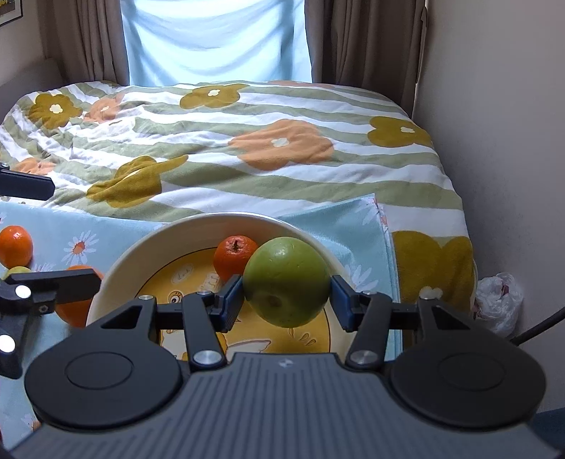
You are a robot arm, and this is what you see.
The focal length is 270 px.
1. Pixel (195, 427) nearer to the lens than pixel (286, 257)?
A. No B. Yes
B
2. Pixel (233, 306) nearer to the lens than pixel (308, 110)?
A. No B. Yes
B
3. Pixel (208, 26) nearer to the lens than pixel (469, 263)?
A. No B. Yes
A
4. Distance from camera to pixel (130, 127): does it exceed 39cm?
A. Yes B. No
A
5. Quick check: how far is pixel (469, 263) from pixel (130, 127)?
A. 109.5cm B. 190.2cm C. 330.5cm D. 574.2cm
A
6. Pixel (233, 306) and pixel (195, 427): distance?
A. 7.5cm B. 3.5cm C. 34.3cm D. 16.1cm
A
